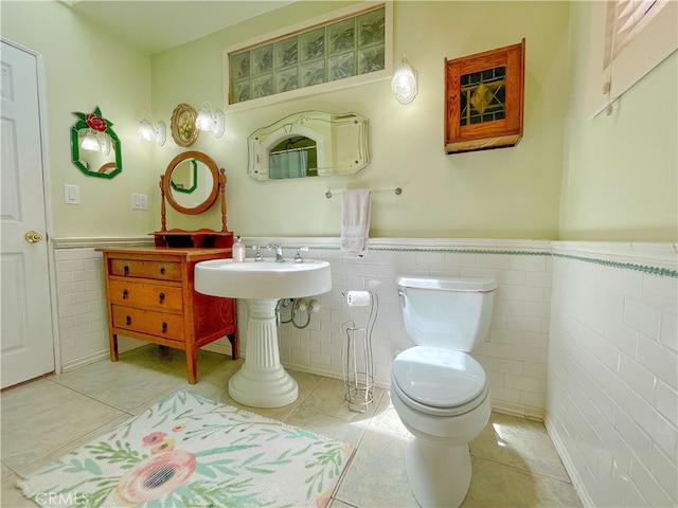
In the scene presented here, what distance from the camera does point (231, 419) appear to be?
1369mm

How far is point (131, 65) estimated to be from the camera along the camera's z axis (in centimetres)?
217

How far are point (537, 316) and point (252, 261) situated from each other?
1.56m

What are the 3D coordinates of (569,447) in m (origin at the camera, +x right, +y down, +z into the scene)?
(0.89, 0.75, 1.08)

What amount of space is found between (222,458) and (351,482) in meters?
0.53

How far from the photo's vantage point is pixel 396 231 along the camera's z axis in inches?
63.4

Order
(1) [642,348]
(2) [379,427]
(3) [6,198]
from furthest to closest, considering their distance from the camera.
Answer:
(3) [6,198]
(2) [379,427]
(1) [642,348]

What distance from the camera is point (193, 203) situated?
213 centimetres

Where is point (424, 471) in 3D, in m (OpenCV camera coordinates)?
(0.30, 0.76, 0.97)

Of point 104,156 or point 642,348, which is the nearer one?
point 642,348

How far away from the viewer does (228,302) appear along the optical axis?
1.95 meters

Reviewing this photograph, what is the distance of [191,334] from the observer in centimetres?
166

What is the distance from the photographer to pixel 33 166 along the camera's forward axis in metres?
1.68

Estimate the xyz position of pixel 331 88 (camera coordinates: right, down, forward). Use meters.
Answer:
(-0.05, -1.02, 1.71)

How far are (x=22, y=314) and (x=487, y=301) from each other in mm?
2600

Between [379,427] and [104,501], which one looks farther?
[379,427]

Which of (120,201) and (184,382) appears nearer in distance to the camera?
(184,382)

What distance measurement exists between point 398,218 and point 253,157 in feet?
3.55

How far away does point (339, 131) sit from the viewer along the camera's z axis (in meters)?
1.68

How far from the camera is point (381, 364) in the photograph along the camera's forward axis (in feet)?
5.40

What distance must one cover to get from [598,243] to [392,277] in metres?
0.88

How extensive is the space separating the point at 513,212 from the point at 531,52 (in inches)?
29.7

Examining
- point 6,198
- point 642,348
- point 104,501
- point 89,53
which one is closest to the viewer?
point 642,348
